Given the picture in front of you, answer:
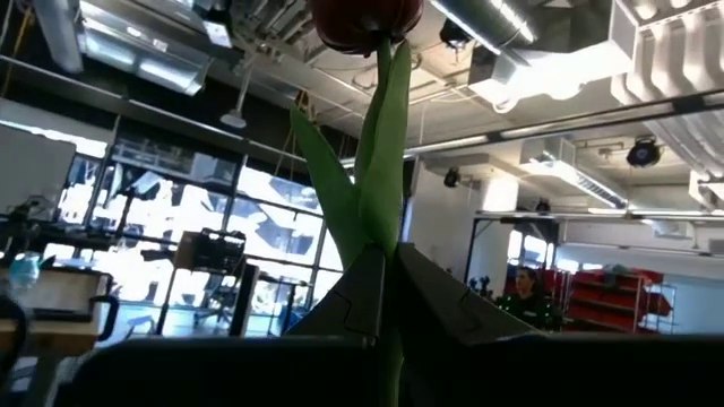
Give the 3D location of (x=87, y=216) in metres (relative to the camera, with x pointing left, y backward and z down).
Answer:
(2.939, -3.928, 0.182)

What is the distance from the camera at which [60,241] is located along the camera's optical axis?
221.7 centimetres

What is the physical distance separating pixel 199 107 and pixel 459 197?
3.844 metres

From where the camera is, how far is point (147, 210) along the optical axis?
13.885 feet

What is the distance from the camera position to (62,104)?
4.068 metres

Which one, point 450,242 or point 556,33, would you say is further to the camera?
point 450,242

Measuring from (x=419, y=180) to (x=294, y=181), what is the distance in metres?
1.823

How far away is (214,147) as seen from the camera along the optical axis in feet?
15.583

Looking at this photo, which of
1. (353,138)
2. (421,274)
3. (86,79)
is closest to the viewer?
(421,274)

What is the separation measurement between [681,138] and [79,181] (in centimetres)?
580.5

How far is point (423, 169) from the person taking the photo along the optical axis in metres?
5.534

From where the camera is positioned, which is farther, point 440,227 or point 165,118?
point 440,227

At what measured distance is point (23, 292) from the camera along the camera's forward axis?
131.1 cm

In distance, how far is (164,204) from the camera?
434.2 cm

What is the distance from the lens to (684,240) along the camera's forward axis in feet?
15.878

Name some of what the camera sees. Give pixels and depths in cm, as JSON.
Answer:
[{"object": "maroon tulip", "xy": [381, 170], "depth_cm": 11.4}]

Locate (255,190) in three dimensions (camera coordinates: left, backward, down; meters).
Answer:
(1.397, -4.905, -0.124)

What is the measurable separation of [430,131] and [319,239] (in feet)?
6.995
